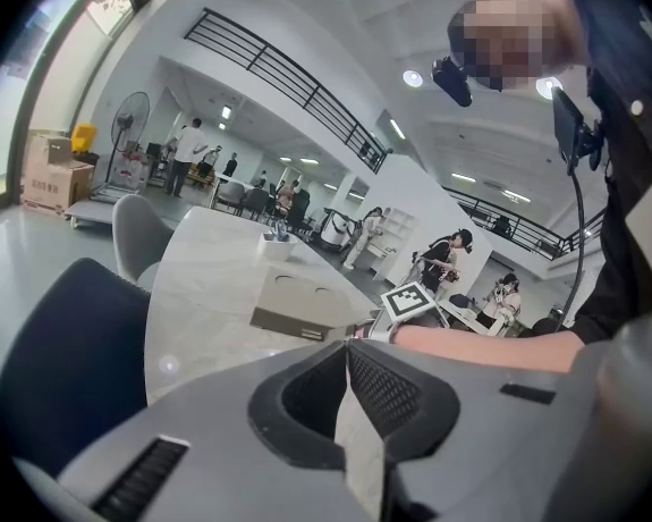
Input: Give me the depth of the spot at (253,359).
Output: 0.8 feet.
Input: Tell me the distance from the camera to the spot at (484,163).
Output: 13.9 feet.
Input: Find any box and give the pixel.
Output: (301,305)
